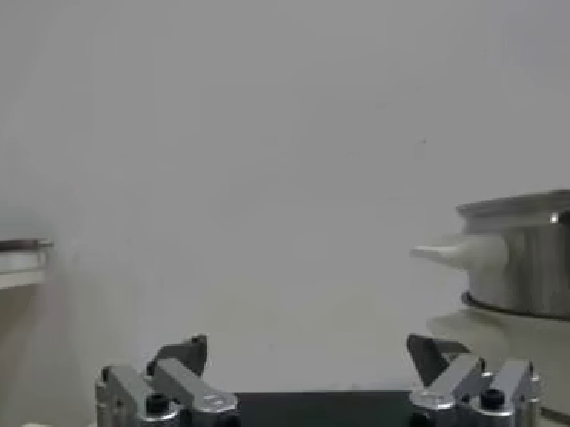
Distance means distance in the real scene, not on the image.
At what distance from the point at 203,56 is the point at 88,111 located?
17.2cm

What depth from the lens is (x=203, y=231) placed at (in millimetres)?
677

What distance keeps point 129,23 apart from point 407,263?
49.1 centimetres

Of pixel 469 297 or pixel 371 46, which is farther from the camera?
pixel 371 46

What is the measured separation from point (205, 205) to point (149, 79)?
184mm

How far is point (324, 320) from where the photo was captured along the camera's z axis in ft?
2.219

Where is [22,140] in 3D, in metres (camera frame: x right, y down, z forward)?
(-0.355, -0.098, 0.680)

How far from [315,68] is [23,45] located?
395 millimetres

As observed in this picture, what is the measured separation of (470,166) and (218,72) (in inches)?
14.09

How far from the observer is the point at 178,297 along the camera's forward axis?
67.7cm

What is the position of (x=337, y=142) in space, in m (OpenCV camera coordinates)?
(0.069, -0.094, 0.679)

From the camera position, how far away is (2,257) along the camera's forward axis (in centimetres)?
60.2

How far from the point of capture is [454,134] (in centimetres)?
67.9

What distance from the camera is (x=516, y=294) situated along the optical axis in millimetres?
306

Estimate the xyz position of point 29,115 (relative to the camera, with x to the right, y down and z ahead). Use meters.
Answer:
(-0.344, -0.131, 0.680)

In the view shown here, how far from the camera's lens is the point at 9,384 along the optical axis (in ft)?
2.228

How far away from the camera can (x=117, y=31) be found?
26.89 inches

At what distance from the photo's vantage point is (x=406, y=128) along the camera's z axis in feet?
2.229

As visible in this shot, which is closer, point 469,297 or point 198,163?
point 469,297

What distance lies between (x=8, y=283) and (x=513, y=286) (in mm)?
535

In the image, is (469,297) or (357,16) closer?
(469,297)
